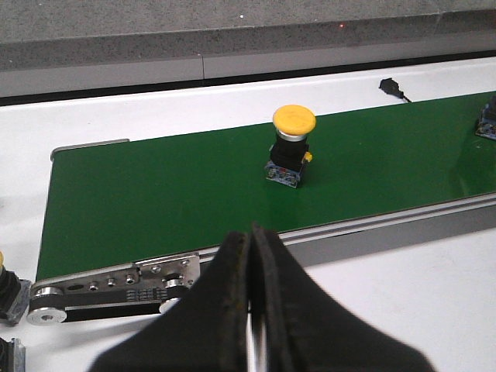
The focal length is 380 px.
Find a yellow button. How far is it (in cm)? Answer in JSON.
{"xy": [293, 119], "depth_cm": 32.2}
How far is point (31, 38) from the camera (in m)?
0.492
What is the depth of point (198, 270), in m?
0.334
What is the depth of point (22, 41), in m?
0.488
